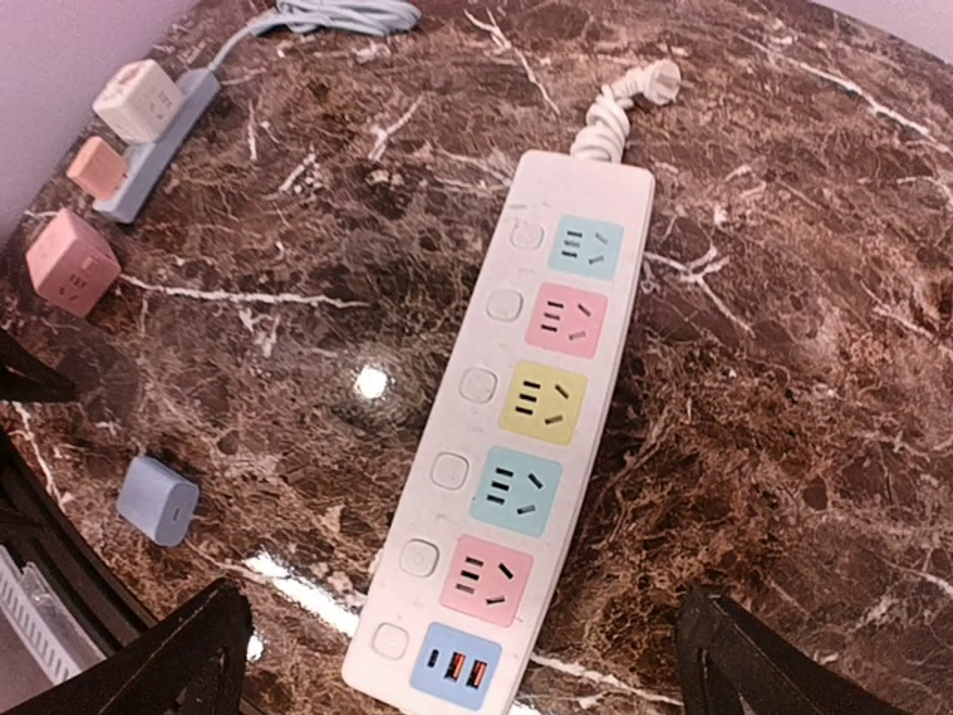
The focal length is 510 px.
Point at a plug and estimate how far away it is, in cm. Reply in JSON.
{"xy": [140, 100], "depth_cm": 33.6}
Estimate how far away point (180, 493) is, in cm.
26.2
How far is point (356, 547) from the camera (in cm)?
25.0
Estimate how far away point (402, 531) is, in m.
0.220
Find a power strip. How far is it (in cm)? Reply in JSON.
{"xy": [487, 510], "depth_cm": 21.6}
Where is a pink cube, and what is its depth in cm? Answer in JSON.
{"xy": [70, 261], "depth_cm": 31.6}
